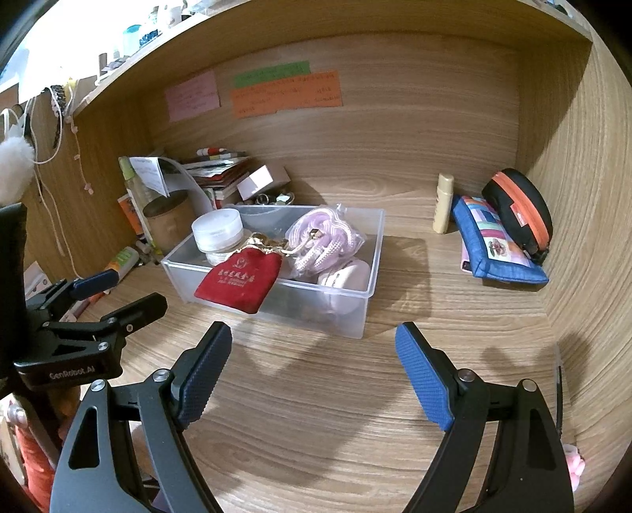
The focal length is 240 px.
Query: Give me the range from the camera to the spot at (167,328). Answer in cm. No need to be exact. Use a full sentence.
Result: The spot at (167,328) appears at a camera distance of 28 cm.
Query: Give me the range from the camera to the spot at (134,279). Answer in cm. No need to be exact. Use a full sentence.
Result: The spot at (134,279) appears at a camera distance of 38 cm.
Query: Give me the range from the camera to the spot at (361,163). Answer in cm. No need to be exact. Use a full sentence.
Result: The spot at (361,163) appears at a camera distance of 40 cm.
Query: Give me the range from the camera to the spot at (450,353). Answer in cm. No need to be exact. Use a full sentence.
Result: The spot at (450,353) appears at a camera distance of 21 cm.
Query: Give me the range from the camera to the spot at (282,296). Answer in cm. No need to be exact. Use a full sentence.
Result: The spot at (282,296) appears at a camera distance of 23 cm.
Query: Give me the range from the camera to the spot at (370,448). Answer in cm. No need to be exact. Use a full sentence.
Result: The spot at (370,448) appears at a camera distance of 15 cm.
